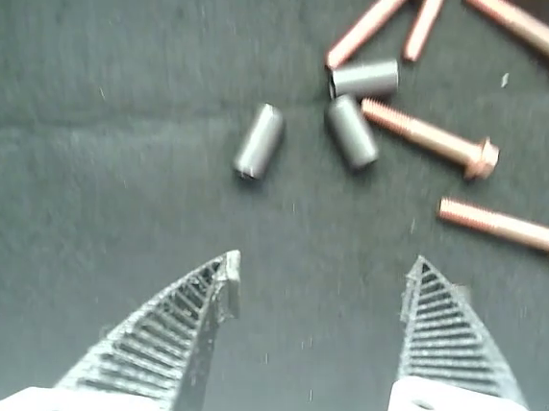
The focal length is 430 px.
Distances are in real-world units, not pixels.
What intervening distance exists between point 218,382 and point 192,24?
18.5cm

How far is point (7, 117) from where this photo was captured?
0.231m

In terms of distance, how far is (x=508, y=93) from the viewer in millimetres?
226

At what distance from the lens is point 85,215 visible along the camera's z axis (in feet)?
0.728

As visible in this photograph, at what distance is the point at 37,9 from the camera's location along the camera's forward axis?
0.239m

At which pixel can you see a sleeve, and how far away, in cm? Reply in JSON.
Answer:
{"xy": [259, 139], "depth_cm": 20.9}

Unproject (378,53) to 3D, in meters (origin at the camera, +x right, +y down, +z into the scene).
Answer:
(0.055, -0.080, 0.230)

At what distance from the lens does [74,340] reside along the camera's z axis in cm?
21.3

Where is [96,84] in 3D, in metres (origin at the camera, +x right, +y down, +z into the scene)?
(-0.093, -0.063, 0.232)

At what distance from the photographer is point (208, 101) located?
22.9 cm

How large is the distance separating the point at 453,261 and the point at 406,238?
26 millimetres

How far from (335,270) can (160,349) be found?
0.439 feet

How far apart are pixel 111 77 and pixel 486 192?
0.667 feet

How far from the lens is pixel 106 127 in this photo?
0.749 ft

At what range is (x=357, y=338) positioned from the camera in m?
0.210
